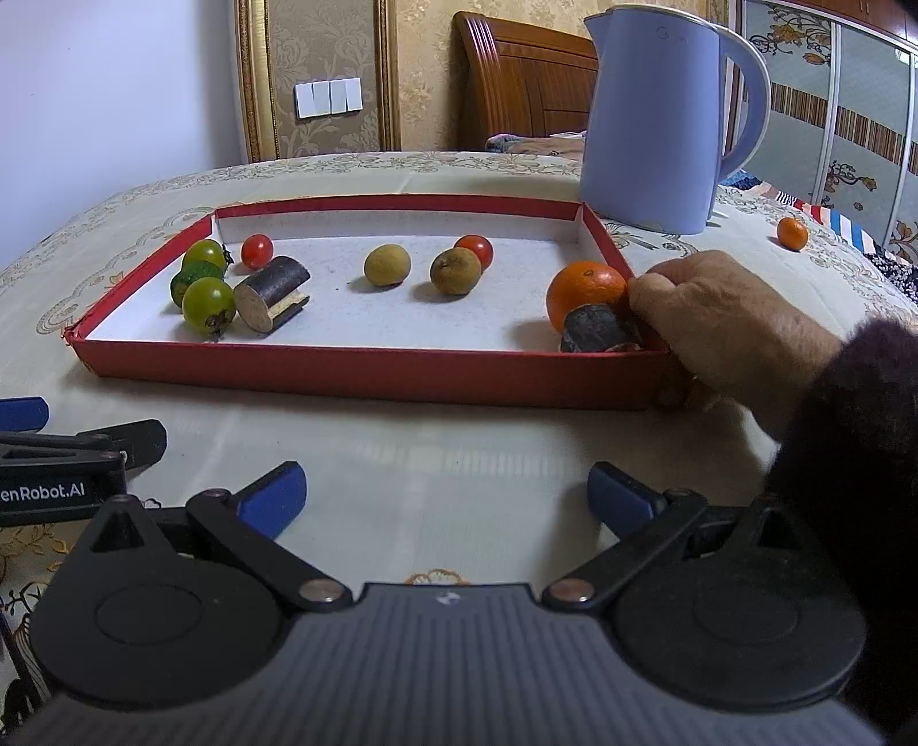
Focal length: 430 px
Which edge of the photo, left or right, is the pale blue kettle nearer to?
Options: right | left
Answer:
right
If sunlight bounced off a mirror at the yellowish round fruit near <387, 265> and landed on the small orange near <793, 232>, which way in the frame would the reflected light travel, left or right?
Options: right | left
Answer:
right
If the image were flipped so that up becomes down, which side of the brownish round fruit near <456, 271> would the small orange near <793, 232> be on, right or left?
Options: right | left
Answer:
right
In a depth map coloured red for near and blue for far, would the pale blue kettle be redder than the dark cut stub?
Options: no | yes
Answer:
no
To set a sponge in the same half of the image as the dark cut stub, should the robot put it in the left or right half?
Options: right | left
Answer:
right
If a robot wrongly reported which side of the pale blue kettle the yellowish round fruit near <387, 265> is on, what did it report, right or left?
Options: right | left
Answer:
right
